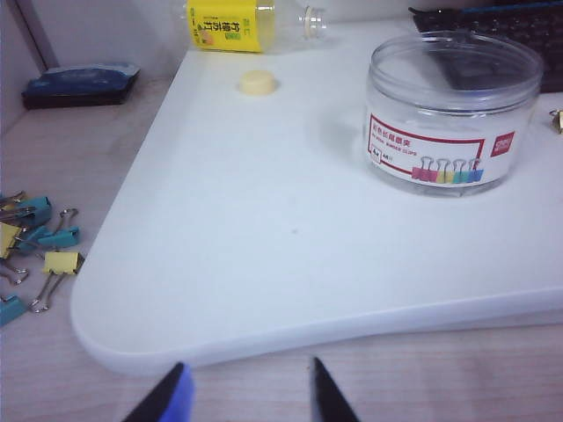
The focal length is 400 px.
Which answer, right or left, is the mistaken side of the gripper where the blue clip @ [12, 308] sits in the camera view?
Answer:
Right.
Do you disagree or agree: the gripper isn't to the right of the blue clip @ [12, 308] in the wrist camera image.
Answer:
Disagree.
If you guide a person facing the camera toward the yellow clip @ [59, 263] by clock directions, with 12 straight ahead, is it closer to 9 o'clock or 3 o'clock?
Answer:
3 o'clock.
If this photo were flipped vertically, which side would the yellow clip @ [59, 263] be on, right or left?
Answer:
Left.
